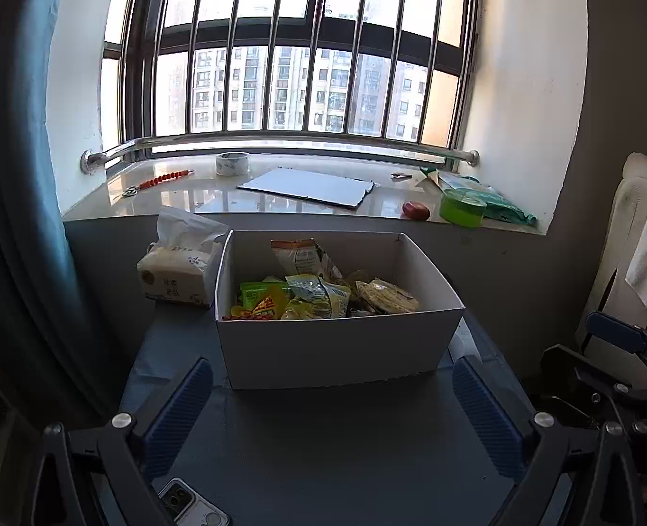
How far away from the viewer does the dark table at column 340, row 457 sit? 26.7cm
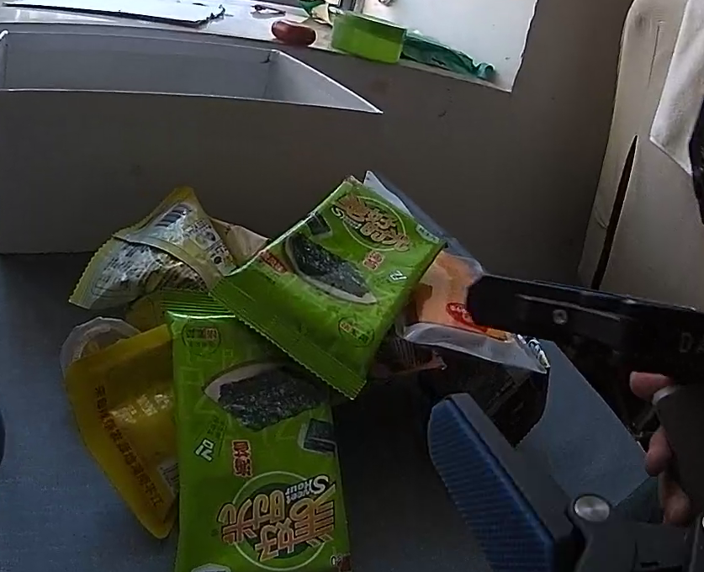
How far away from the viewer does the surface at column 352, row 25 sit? 62.1cm
